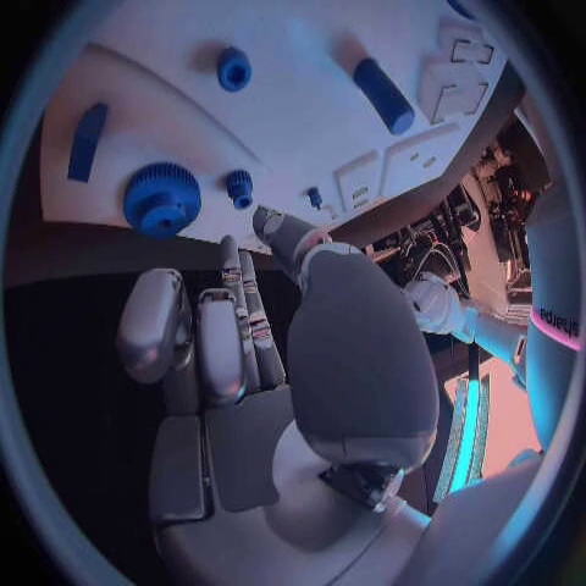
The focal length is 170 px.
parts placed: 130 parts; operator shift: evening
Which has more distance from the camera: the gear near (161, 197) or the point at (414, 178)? The point at (414, 178)
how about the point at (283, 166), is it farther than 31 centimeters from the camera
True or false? False
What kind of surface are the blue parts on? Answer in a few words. A pale, flat work surface
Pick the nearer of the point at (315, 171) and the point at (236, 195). The point at (236, 195)
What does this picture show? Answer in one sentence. A grey robotic hand reaches towards a pale surface with several blue parts on it, including gears, while another robot arm is visible on the right.
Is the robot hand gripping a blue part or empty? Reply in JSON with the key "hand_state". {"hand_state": "empty"}
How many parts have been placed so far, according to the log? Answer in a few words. 130 parts
